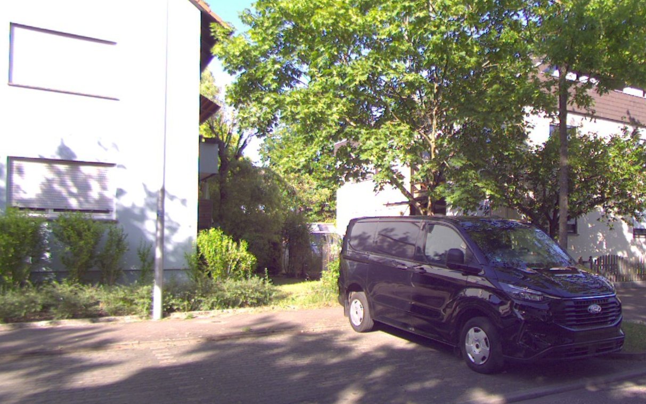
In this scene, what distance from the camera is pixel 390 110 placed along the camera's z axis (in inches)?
448

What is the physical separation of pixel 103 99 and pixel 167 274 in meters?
4.61

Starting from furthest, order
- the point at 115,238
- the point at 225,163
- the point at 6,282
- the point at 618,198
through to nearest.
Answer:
1. the point at 225,163
2. the point at 618,198
3. the point at 115,238
4. the point at 6,282

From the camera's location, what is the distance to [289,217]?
21.7 metres

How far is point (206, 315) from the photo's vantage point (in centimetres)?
994

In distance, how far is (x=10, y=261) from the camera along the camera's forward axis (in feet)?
35.2

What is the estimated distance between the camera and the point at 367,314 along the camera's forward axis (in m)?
8.83

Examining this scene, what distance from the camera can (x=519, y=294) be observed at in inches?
229

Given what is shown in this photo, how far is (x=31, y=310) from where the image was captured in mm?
9434

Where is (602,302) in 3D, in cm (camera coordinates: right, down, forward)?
(339, 116, 603)

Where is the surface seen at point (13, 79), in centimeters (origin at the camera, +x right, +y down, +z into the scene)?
(-658, -250, 1204)

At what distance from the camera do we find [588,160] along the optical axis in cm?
1597

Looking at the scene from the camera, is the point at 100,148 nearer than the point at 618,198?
Yes

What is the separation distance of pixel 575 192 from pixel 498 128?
127 inches

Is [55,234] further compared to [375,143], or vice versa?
[55,234]

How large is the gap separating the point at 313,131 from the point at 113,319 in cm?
536

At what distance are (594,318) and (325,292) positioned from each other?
6.47m

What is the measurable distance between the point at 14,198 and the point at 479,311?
10205mm

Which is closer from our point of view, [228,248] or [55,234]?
[55,234]

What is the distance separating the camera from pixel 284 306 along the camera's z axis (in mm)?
11006

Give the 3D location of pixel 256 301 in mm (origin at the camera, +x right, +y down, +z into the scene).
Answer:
(-1376, 2024, 11199)

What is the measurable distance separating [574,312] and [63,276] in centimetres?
1056

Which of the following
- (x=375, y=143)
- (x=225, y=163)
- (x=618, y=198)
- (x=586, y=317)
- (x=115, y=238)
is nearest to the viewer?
(x=586, y=317)
